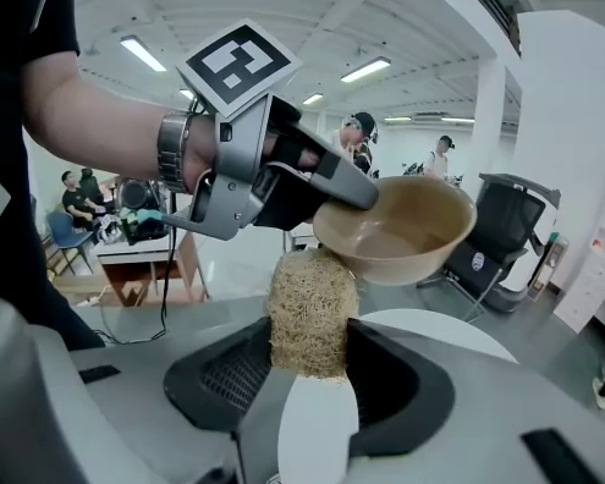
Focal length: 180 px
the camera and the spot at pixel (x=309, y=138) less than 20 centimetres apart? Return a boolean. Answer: true
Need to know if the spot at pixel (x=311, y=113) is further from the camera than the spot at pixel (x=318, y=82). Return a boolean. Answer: true
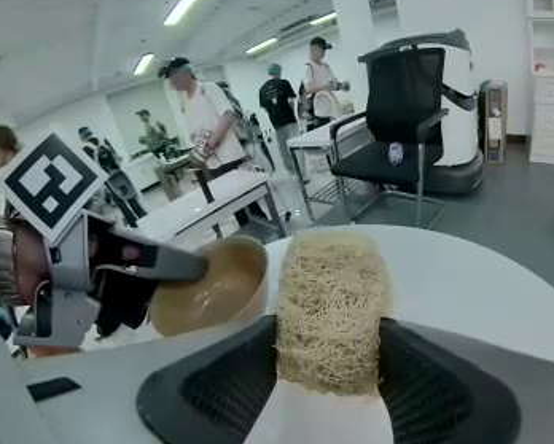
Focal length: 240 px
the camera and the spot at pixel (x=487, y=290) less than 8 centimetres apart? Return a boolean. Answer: false
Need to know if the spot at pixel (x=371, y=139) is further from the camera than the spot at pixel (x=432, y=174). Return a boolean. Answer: true
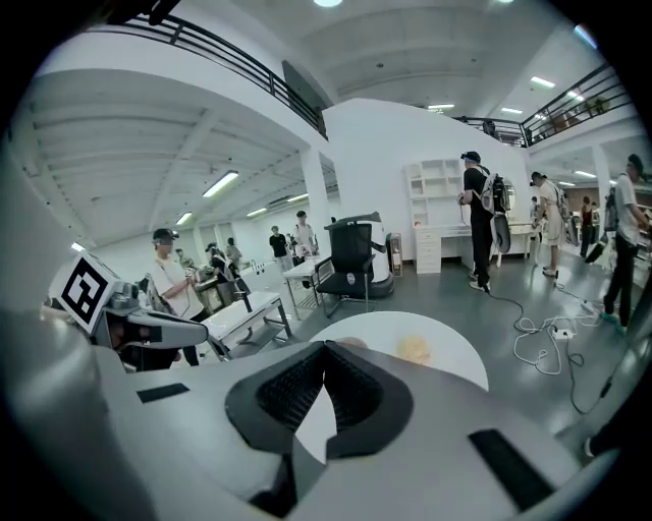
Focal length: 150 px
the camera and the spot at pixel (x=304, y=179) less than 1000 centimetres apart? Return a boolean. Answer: true
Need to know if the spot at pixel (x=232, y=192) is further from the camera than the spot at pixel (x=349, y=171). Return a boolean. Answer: true
